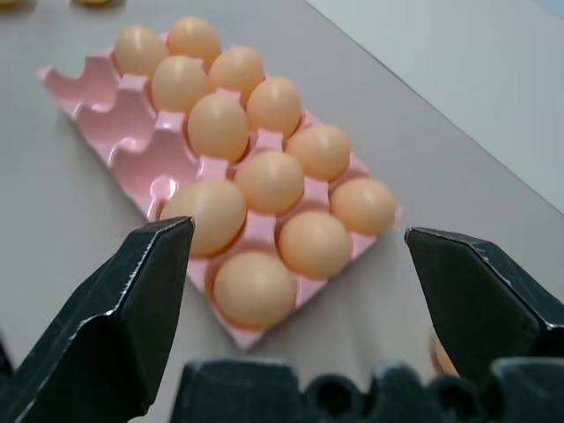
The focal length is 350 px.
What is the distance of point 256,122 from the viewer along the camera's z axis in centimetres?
24.1

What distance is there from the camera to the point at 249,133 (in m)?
0.24

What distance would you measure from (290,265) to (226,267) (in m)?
0.04

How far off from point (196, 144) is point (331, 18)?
29.2cm

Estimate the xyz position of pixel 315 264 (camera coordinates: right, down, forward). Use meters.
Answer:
(0.021, 0.030, 0.189)

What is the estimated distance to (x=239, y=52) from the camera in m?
0.26

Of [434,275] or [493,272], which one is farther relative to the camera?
[434,275]

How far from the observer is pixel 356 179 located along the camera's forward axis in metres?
0.22

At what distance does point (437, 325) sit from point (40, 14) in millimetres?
404

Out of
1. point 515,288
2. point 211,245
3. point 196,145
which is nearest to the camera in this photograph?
point 515,288

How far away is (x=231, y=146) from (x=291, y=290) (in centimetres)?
9.8

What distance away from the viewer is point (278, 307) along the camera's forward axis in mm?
171

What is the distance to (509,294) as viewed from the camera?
2.46 inches

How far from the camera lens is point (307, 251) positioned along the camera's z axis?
0.19 meters

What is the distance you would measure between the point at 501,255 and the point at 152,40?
0.26 m

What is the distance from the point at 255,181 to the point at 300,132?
57 mm

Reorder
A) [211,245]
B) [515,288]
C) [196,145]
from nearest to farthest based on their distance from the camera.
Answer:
[515,288] → [211,245] → [196,145]

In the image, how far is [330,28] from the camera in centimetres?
39.6

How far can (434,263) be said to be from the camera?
8.8 cm

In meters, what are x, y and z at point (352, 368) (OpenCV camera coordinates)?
(0.041, 0.087, 0.190)

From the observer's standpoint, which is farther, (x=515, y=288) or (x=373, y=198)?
(x=373, y=198)

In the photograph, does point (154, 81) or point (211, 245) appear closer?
point (211, 245)

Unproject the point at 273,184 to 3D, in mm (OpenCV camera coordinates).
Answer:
(-2, -15, 200)
